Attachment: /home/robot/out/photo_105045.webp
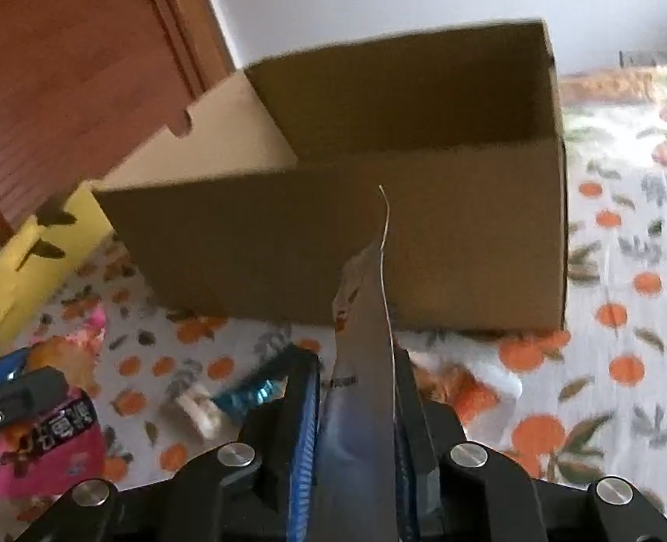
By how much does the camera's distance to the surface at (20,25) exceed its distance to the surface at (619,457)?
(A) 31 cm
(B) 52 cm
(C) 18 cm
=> B
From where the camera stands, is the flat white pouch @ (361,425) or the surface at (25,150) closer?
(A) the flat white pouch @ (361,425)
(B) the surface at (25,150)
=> A
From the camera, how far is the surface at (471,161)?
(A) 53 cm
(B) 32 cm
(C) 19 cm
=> C
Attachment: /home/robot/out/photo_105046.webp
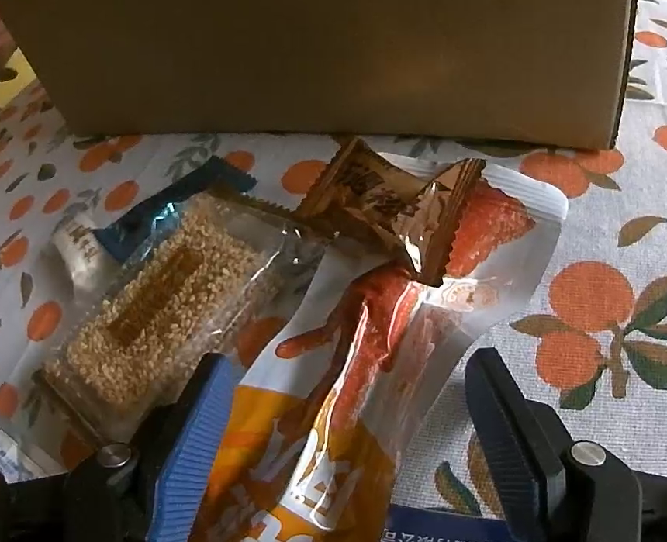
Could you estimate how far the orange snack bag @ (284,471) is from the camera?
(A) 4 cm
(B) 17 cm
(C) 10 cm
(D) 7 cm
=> C
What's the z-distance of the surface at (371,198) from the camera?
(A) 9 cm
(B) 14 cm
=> B
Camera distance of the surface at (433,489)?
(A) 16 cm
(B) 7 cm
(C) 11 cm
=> C
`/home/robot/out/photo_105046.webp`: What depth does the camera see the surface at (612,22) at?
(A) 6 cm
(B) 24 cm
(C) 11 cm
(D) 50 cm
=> C
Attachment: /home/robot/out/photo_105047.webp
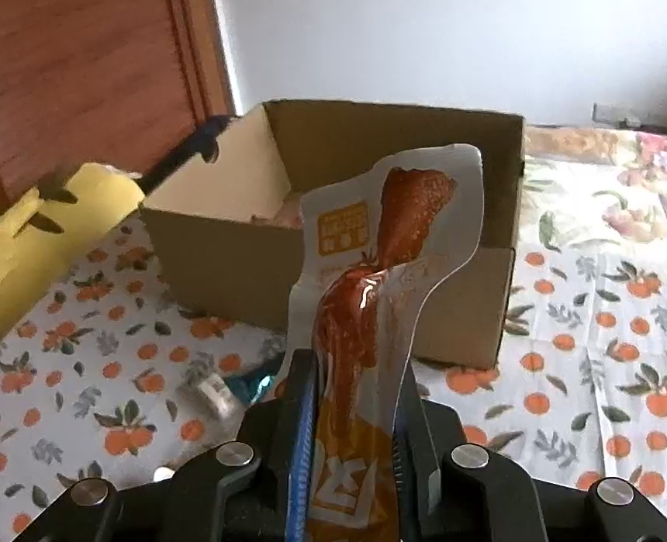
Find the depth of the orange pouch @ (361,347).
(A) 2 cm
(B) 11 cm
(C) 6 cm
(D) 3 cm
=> B
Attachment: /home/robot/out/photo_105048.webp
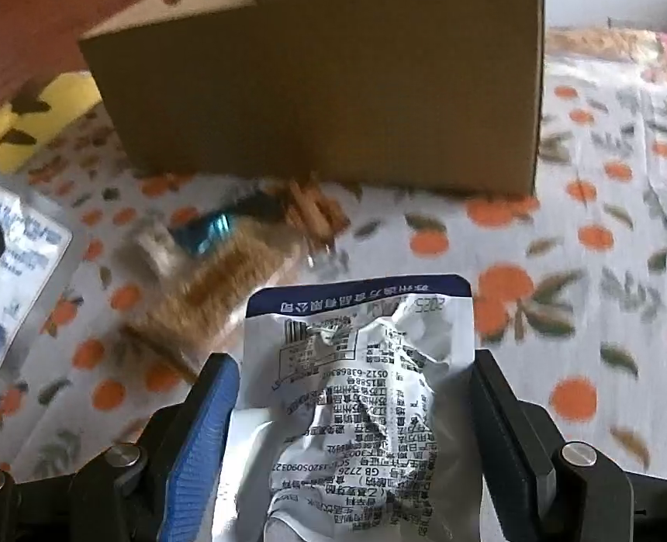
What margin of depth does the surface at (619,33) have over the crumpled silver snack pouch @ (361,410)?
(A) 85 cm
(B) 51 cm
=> A
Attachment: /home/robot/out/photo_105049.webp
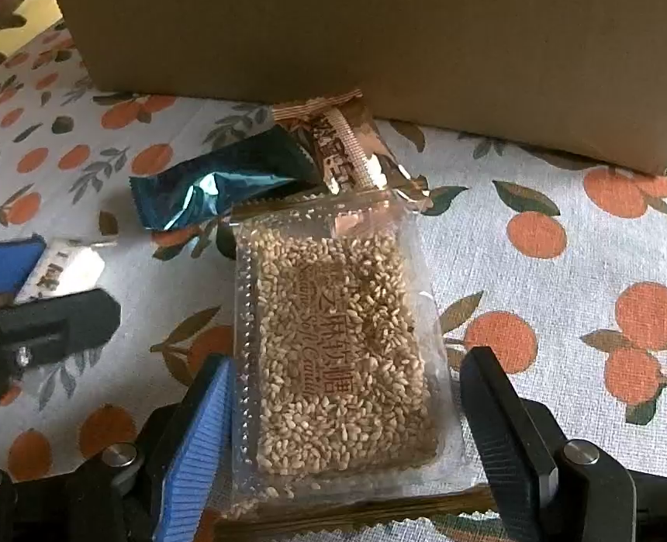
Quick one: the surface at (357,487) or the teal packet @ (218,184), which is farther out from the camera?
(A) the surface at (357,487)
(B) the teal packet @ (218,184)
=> B
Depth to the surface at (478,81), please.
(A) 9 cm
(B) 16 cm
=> B
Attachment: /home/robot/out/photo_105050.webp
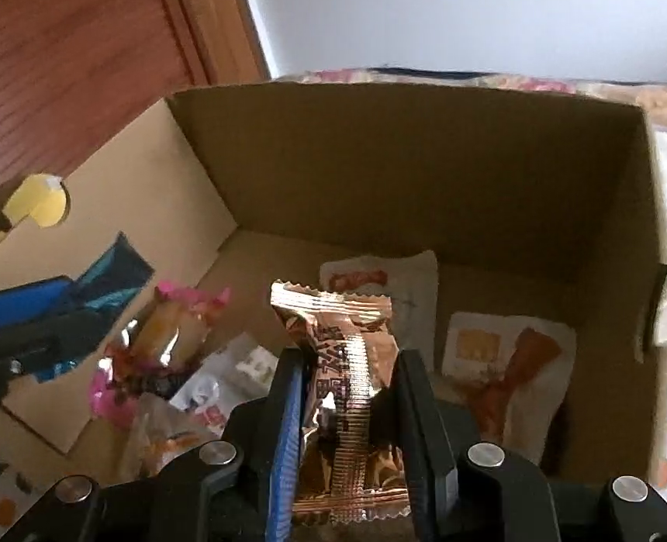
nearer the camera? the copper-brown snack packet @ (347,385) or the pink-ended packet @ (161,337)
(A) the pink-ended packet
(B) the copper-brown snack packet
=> B
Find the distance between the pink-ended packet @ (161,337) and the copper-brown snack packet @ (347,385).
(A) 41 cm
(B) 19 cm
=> B
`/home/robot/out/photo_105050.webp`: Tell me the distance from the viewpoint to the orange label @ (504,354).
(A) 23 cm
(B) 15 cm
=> A
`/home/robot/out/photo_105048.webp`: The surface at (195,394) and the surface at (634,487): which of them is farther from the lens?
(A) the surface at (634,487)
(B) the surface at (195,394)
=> B
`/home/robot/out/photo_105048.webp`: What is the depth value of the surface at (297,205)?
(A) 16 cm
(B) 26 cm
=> B
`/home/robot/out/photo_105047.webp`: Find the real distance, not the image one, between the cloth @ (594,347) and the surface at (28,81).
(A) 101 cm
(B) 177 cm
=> A
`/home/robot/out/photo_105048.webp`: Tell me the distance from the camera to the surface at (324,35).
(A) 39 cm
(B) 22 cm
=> B
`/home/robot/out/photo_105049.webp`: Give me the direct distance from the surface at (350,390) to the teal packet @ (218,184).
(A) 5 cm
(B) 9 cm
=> B
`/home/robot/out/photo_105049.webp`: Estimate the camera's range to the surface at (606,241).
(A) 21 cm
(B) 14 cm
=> B
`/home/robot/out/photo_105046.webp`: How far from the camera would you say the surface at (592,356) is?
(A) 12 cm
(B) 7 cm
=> A
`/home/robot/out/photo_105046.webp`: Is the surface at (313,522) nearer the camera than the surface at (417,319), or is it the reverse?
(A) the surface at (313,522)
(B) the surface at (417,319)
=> A
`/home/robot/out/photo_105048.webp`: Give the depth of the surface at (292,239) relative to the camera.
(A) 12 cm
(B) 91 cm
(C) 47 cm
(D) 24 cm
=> D
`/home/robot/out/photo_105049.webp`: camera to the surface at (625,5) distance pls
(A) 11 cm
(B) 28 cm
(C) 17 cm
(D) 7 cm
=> A
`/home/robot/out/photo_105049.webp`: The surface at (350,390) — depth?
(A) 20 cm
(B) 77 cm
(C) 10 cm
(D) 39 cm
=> C
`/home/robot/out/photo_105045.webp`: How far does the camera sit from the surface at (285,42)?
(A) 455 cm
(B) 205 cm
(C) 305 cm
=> B
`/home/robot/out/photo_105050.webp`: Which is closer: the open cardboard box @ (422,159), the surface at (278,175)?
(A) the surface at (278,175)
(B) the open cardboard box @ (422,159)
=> B
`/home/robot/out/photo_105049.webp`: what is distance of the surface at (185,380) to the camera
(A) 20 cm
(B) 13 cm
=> B
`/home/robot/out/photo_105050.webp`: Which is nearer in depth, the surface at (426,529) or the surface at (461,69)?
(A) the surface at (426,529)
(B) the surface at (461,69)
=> A
